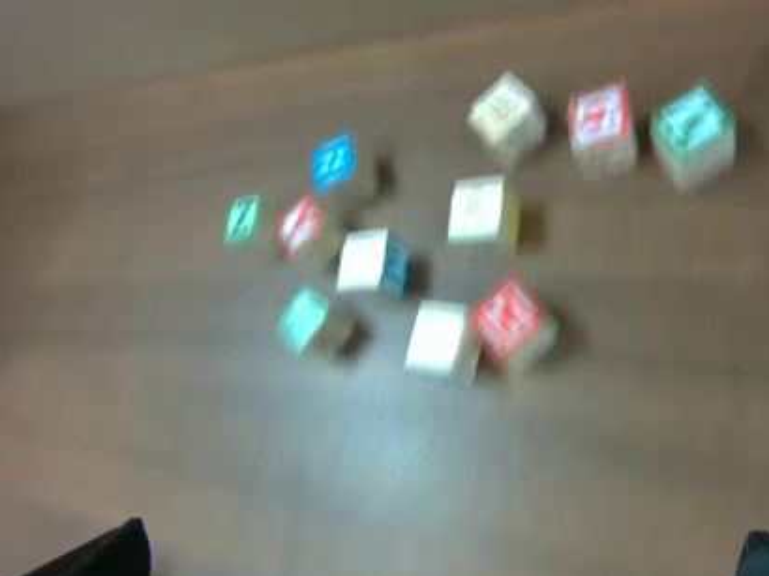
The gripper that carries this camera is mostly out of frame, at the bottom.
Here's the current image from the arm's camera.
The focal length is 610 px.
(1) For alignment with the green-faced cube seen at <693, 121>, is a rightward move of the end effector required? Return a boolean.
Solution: true
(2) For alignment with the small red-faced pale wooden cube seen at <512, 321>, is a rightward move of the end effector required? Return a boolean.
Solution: true
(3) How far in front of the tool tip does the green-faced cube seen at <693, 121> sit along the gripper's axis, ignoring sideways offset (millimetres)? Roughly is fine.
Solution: 237mm
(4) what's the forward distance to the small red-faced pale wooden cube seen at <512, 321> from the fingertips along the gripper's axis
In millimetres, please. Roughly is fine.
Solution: 216mm
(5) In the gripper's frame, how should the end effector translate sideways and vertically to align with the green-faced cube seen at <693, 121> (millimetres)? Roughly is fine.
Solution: 119mm to the right, then 44mm up
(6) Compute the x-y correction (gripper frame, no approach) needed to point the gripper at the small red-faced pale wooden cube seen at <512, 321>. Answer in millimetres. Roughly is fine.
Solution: 34mm to the right, then 52mm down
